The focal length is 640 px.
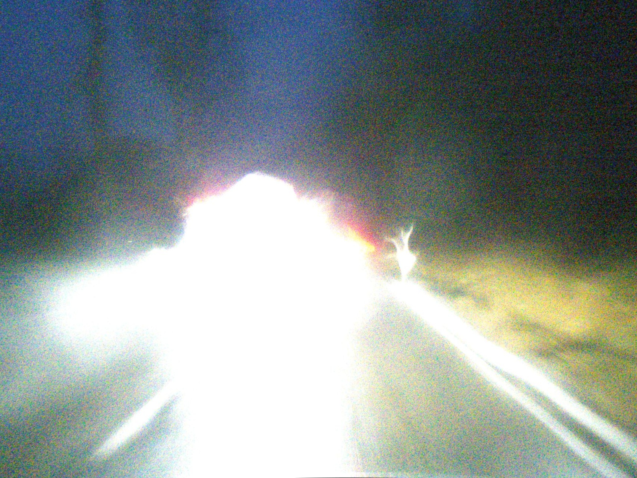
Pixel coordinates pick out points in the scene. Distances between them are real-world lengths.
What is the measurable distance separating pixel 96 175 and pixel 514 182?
16304 mm

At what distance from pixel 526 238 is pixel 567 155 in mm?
4825

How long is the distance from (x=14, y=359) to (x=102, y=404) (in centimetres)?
256

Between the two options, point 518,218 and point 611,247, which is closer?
point 611,247

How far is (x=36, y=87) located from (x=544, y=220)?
58.8 ft

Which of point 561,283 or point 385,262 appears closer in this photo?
point 561,283

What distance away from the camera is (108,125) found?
26262mm

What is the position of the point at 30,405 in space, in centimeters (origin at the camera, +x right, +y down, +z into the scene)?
(-260, 143, 592)

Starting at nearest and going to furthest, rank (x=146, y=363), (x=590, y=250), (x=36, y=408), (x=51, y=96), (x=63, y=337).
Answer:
(x=36, y=408), (x=146, y=363), (x=63, y=337), (x=590, y=250), (x=51, y=96)

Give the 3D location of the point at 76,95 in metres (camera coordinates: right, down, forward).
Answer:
(-8.66, -4.89, 23.37)

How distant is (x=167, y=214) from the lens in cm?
4278

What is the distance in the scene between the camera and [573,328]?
30.0 ft

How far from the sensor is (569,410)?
5784mm

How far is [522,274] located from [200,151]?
3368cm

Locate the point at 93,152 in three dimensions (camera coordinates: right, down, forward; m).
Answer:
(-8.99, -3.29, 26.09)

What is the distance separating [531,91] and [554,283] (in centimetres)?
2388

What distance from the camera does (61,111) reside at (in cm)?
2342

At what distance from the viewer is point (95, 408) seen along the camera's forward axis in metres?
5.88

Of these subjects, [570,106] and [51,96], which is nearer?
[570,106]

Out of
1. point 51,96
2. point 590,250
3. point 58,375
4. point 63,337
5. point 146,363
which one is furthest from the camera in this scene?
point 51,96

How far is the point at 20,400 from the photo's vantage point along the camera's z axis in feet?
19.8

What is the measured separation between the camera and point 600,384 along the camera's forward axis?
5.77m

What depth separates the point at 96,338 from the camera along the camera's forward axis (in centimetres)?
955
